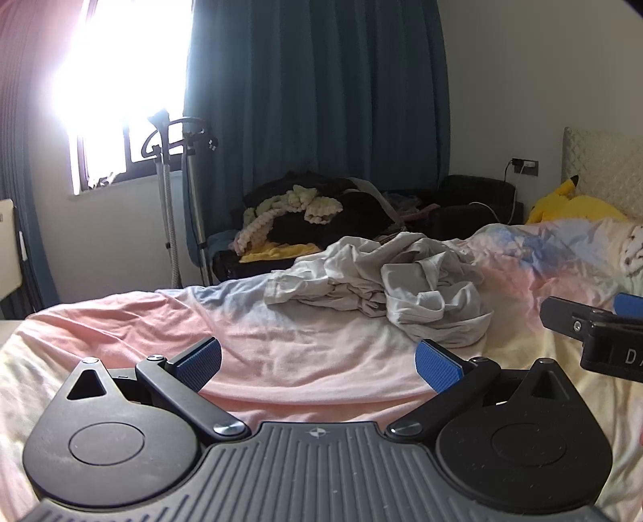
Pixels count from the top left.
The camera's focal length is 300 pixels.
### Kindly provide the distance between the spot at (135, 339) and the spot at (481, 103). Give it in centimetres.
204.6 centimetres.

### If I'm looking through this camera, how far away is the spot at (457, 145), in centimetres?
178.9 centimetres.

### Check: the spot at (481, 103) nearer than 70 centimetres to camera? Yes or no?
No.

